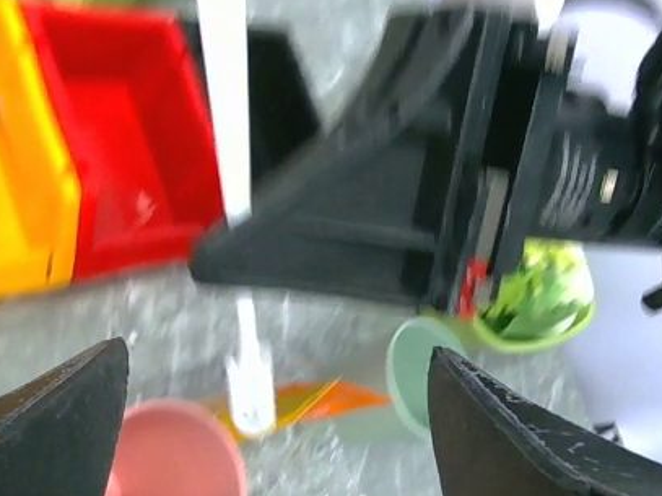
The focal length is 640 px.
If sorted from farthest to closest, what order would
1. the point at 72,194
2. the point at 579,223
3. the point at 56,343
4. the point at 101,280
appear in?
the point at 101,280, the point at 56,343, the point at 72,194, the point at 579,223

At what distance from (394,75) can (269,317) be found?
0.357 meters

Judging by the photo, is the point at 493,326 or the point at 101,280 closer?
the point at 101,280

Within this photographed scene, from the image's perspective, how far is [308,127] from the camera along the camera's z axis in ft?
1.823

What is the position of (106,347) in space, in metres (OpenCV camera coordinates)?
(-0.048, 0.021, 0.134)

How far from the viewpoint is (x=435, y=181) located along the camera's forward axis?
0.213 meters

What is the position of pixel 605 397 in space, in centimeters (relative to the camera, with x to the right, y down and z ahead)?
(37.0, 20.2, 86.2)

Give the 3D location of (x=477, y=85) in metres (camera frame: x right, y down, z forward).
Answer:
(0.045, -0.050, 0.200)

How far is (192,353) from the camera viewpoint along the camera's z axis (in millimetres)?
484

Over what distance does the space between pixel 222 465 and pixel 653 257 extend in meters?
0.659

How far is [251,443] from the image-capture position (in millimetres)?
488

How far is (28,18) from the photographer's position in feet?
1.319

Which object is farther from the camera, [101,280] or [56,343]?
[101,280]

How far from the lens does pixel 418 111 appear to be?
0.201 m

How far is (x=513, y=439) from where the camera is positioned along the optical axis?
0.293 ft

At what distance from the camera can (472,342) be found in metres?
0.634

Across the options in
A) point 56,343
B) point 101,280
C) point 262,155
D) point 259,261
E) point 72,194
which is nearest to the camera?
point 259,261

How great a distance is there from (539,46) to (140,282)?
35.9 centimetres

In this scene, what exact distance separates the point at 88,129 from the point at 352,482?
363 millimetres

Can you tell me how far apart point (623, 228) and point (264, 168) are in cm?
39.6

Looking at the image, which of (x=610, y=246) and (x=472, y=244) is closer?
(x=472, y=244)

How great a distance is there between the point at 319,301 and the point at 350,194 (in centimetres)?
38.9

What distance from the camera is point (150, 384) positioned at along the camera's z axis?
451mm
